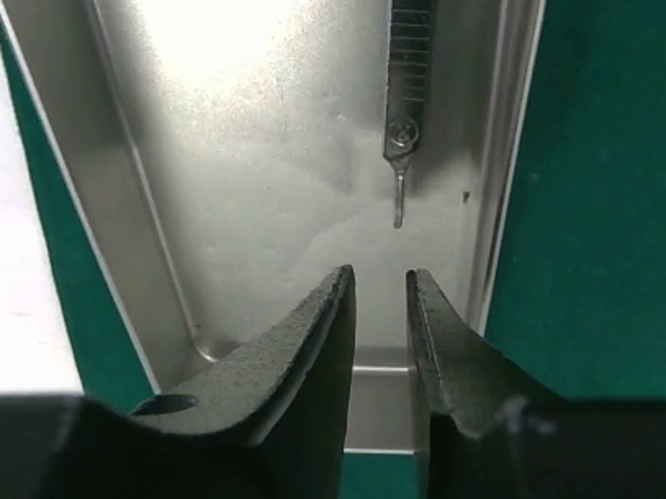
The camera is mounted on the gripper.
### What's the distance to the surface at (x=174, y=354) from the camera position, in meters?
Approximately 0.209 m.

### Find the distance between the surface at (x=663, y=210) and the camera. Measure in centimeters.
Approximately 16.0 cm.

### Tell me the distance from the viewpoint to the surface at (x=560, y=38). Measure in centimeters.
Approximately 13.0 cm.

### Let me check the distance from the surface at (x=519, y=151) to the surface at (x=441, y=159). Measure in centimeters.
Approximately 1.9 cm.

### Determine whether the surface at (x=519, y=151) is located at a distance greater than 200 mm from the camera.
No.

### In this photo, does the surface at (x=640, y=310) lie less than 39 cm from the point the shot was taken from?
Yes.

